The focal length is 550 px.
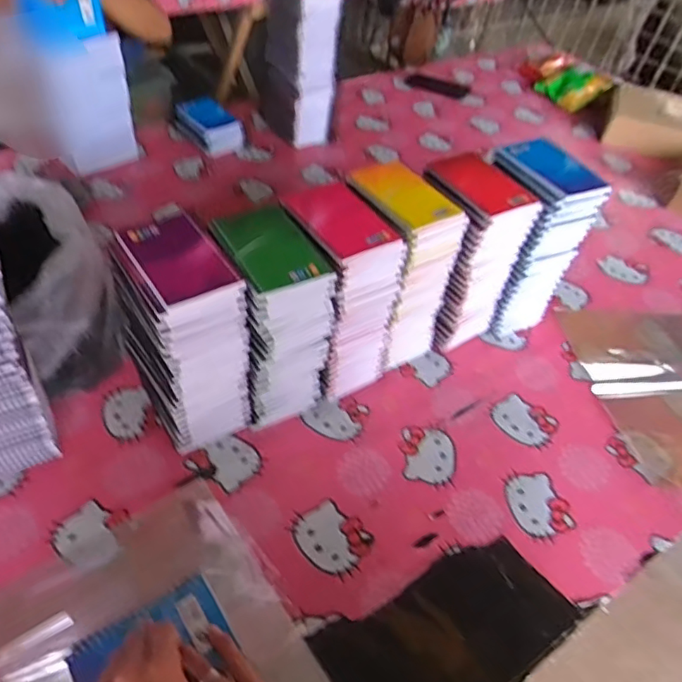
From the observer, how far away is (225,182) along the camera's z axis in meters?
1.11

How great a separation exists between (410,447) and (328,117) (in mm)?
806

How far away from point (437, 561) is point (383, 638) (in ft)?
0.34

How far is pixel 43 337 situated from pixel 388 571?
0.49 meters

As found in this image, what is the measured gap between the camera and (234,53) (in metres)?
2.44

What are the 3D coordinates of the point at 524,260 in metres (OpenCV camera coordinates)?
(0.251, -0.110, 0.780)

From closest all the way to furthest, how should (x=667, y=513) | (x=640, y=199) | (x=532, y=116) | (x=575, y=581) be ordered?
(x=575, y=581), (x=667, y=513), (x=640, y=199), (x=532, y=116)

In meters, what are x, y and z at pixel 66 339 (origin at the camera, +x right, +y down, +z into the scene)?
(-0.346, -0.001, 0.678)

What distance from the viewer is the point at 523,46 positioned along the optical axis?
1921 mm

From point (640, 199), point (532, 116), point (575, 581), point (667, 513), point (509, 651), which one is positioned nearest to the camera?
point (509, 651)

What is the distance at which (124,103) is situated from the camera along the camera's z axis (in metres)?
1.06

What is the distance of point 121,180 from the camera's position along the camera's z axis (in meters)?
1.07

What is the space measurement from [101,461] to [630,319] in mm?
838

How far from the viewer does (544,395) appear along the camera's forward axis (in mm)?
820

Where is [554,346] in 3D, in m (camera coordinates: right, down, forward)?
(0.333, 0.010, 0.890)

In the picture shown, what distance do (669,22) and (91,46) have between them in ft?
5.13

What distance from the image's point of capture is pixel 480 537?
648 millimetres

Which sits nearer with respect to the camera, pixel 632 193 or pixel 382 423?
pixel 382 423

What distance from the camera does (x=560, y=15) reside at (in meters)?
1.83

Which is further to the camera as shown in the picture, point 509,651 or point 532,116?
point 532,116

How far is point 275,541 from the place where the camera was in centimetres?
61.2

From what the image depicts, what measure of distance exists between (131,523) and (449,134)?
119.5 cm

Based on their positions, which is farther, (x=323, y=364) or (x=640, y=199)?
(x=640, y=199)
